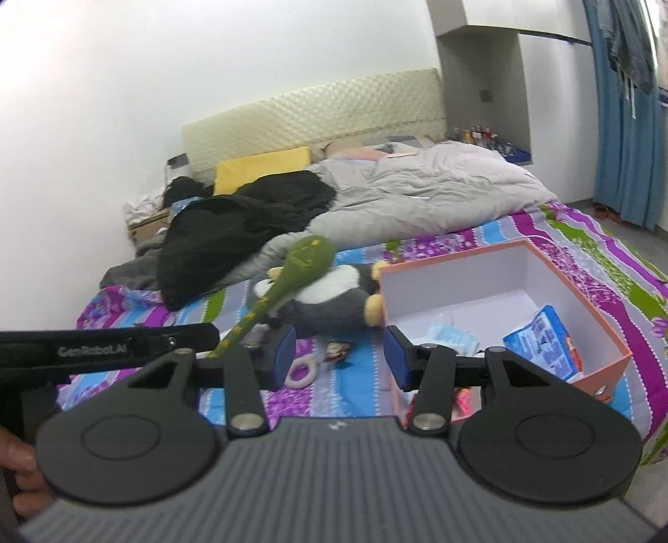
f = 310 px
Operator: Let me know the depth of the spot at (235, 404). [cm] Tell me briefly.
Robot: The spot at (235, 404) is at a depth of 6.8 centimetres.
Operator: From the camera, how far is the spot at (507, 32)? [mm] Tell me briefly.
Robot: Relative to the camera, the spot at (507, 32) sits at a depth of 1287 millimetres.
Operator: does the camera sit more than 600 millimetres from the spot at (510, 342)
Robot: No.
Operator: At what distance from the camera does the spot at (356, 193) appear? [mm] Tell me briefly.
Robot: The spot at (356, 193) appears at a camera distance of 1071 millimetres.
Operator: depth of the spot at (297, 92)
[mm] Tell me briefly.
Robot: The spot at (297, 92) has a depth from the camera of 1820 millimetres.
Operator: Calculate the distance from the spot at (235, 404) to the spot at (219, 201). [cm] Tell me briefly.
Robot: The distance of the spot at (235, 404) from the spot at (219, 201) is about 89.2 centimetres.
